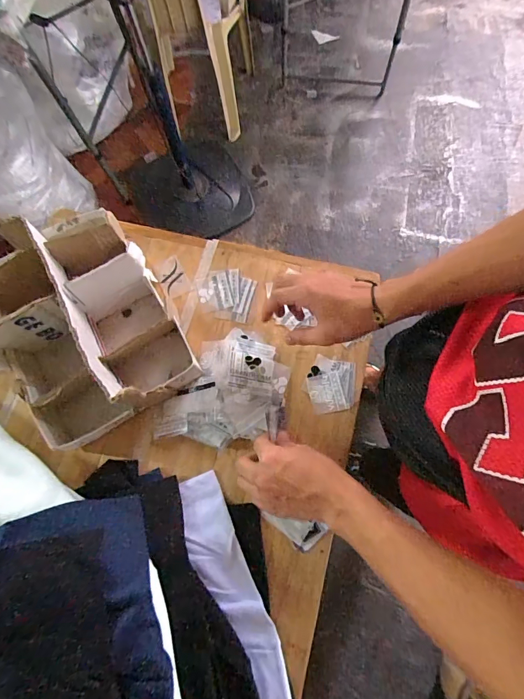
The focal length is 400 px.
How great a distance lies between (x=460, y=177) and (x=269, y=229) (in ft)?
2.594

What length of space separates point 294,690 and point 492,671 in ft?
0.888

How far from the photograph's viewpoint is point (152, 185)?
1676 mm

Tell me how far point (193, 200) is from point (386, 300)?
1238mm

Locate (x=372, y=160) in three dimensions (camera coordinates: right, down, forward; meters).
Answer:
(0.454, -0.774, 1.571)

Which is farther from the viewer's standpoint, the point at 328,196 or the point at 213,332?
the point at 328,196

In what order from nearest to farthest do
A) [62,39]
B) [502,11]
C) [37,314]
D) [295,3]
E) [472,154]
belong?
1. [37,314]
2. [62,39]
3. [472,154]
4. [502,11]
5. [295,3]

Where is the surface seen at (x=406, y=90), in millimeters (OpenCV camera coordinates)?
(625, -1118, 1643)

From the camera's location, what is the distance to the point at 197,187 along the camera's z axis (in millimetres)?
1512

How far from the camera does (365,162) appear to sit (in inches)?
62.01

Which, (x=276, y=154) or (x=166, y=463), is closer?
(x=166, y=463)

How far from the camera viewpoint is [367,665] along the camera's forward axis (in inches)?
46.21

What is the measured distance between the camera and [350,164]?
1.586 m

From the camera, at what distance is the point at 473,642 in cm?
29.2

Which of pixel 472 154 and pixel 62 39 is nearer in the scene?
pixel 62 39

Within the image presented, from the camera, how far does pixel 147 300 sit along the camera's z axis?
23.98 inches

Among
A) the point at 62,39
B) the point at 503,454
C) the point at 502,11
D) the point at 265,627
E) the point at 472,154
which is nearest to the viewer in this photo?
the point at 503,454

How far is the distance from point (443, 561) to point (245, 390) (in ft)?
0.965

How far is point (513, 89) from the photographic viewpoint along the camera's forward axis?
1605mm

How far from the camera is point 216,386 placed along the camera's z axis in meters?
0.552

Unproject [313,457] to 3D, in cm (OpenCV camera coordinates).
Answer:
(5.8, 12.1, 44.7)

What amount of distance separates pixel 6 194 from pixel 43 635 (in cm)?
139.7

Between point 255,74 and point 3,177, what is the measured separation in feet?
3.793
